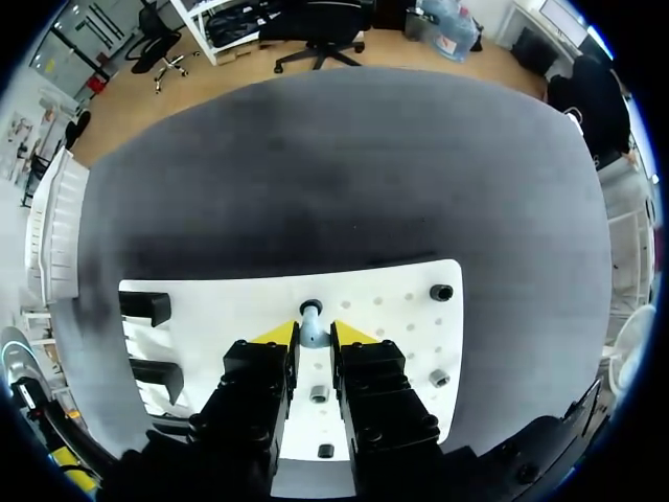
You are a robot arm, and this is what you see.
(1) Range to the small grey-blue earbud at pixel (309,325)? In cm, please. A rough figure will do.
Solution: 10
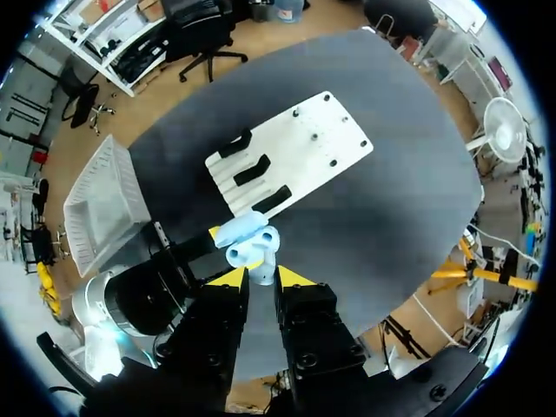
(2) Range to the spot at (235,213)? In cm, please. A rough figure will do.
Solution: 32
